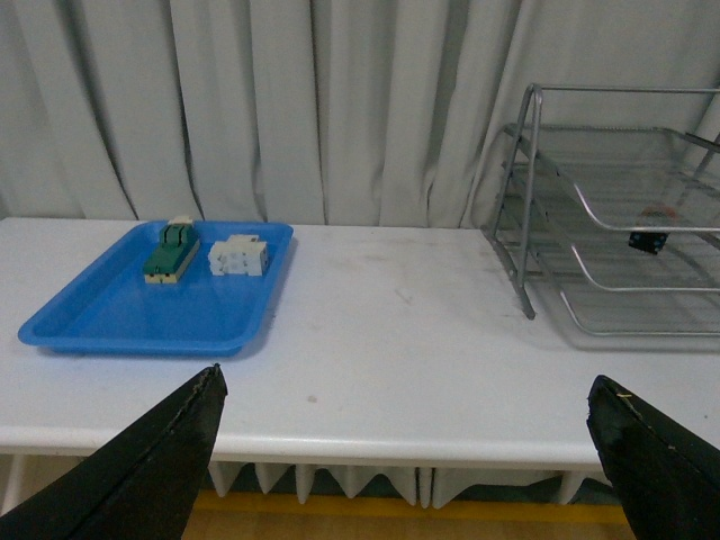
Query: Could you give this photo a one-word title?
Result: Tabletop
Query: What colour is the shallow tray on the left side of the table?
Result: The tray is blue.
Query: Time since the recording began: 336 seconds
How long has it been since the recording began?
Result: It has been 336 seconds since the recording began.
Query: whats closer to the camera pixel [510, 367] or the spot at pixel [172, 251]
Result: Pixel [510, 367].
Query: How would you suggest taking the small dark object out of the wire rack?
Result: Reach in from the front, gently.
